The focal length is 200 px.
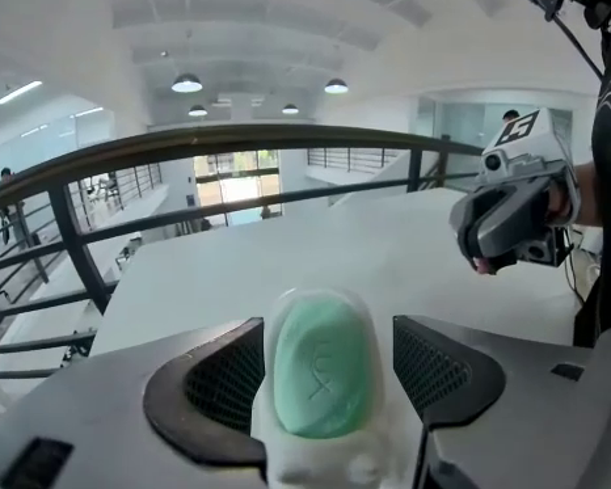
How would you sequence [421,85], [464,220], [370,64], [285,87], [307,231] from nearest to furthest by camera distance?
[464,220] < [307,231] < [421,85] < [370,64] < [285,87]

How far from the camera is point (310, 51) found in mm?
3740

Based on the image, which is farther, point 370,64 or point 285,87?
point 285,87

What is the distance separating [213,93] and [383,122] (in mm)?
5359

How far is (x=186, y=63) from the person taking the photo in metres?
3.511

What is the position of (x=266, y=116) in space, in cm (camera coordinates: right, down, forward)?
(-140.2, -430.6, 588.9)

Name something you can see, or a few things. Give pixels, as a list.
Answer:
- translucent white dish [331, 476]

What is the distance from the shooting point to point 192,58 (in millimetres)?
3351

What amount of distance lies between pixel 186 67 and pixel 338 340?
663.8 centimetres

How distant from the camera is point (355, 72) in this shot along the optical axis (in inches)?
170.07

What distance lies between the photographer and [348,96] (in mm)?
4971

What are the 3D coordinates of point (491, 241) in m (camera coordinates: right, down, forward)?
(0.134, 0.002, 0.109)

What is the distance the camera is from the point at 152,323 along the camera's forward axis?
8.66 inches

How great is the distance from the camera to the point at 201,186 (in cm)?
718.1

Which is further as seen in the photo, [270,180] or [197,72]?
[270,180]

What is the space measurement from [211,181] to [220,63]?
14.067 ft

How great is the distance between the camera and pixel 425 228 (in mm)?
464

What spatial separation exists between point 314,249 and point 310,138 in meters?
0.406
